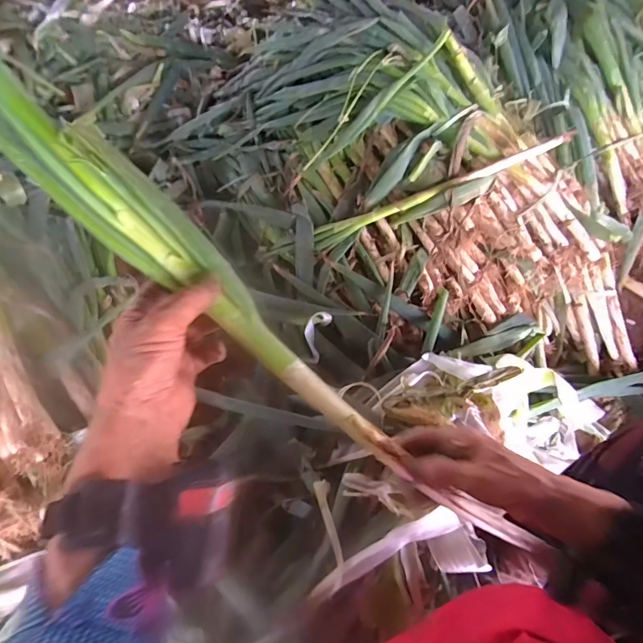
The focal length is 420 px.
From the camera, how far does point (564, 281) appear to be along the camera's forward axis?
955mm

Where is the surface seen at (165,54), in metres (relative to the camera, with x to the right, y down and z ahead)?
(-0.535, -0.918, 1.439)

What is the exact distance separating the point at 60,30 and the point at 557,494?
1.868 meters

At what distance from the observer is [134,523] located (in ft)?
0.754

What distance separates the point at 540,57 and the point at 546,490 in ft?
3.733

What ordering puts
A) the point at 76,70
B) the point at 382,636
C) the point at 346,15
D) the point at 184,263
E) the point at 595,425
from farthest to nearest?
the point at 76,70
the point at 346,15
the point at 595,425
the point at 382,636
the point at 184,263

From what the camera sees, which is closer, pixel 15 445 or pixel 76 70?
pixel 15 445

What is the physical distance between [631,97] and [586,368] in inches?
27.60

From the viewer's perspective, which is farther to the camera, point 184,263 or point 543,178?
point 543,178

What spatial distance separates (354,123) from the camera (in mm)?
968

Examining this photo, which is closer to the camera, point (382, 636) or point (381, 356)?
point (382, 636)

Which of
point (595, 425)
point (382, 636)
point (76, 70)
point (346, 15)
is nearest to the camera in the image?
point (382, 636)

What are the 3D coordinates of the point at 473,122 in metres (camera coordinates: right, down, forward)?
(0.331, -0.432, 0.910)

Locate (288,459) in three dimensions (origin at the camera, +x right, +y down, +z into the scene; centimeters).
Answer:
(-5.8, 24.6, 74.8)

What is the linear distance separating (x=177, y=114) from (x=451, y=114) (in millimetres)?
928

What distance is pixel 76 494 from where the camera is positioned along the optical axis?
0.223m

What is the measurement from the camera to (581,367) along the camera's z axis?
98.0 centimetres

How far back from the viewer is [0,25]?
1.386 meters

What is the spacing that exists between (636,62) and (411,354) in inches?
41.68

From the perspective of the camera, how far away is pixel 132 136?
133.5 cm

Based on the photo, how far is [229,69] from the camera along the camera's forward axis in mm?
1402

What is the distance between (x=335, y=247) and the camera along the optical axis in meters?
0.975

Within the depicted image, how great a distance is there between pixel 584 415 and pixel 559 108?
719 millimetres
